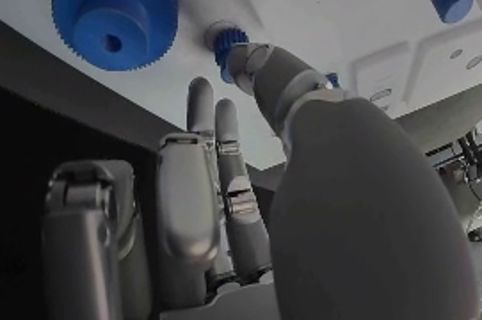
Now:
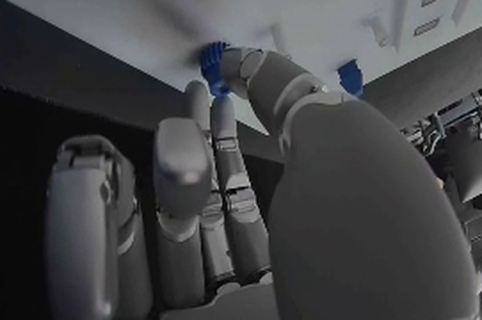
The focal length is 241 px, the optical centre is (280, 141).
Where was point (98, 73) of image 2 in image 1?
[156, 130]
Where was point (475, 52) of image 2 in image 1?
[439, 116]
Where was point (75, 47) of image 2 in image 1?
[147, 117]
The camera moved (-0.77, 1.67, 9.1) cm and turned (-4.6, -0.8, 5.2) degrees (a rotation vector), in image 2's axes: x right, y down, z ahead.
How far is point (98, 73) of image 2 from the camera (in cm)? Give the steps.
Same point in image 1: (156, 130)
Lens distortion: too large to triangulate
Estimated depth ≈ 11.1 cm
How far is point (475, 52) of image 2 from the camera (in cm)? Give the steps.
Same point in image 1: (439, 116)
Lens distortion: too large to triangulate
Estimated depth ≈ 29.8 cm
